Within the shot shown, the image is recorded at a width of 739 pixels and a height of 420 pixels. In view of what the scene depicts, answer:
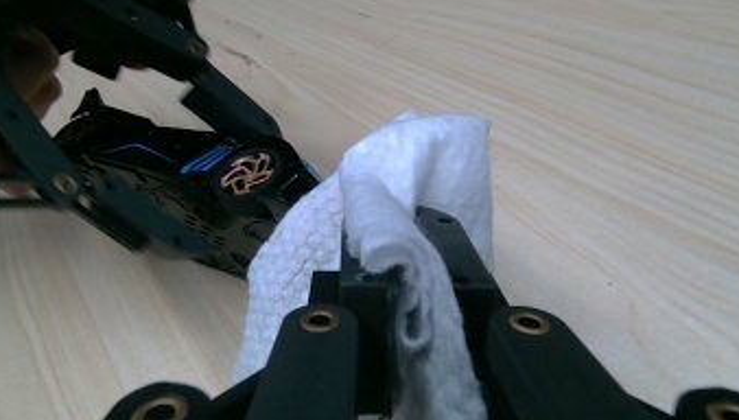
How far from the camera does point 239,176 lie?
0.460ft

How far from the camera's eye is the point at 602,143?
0.676ft

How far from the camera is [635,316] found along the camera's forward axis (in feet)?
0.505

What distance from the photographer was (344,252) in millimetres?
87

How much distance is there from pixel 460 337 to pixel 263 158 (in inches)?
3.76

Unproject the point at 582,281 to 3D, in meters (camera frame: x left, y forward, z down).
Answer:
(-0.073, 0.165, 0.024)

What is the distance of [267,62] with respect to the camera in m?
0.319

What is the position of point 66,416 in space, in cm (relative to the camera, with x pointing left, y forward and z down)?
(11.3, 17.1, 7.7)

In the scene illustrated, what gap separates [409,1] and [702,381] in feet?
0.928

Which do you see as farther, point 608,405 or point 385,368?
point 385,368

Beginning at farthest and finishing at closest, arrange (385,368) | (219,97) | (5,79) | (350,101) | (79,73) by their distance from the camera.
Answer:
1. (79,73)
2. (350,101)
3. (219,97)
4. (5,79)
5. (385,368)

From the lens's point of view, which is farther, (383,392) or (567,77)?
(567,77)

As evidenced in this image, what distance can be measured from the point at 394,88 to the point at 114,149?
0.153 meters

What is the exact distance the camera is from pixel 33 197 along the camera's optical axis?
0.139 metres

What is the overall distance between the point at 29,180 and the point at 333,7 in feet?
0.886

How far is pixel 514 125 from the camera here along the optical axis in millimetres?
224

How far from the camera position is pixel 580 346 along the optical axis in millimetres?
64
